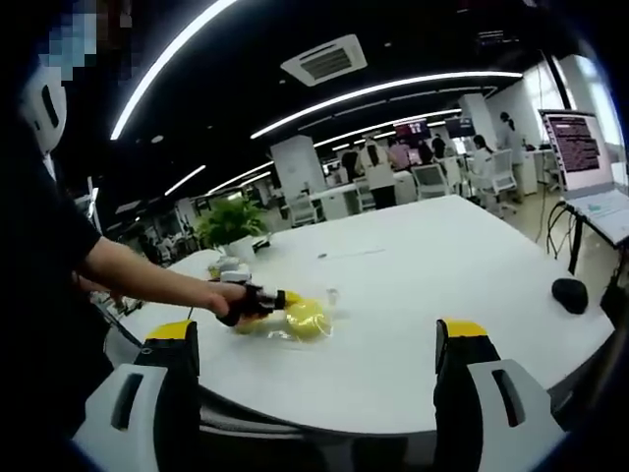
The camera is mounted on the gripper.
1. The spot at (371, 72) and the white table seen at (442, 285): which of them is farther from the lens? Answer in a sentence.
The more distant is the spot at (371, 72).
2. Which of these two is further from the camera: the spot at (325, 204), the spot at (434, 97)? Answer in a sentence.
I think the spot at (434, 97).
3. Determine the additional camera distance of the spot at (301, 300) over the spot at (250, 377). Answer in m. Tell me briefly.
About 0.14 meters further away.
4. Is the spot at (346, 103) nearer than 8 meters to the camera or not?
yes
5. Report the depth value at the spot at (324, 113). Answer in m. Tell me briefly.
4.73 meters.
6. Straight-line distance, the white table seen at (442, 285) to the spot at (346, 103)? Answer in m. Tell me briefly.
About 5.20 meters apart.
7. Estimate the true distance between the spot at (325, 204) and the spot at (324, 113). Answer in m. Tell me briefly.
2.91 meters or so.
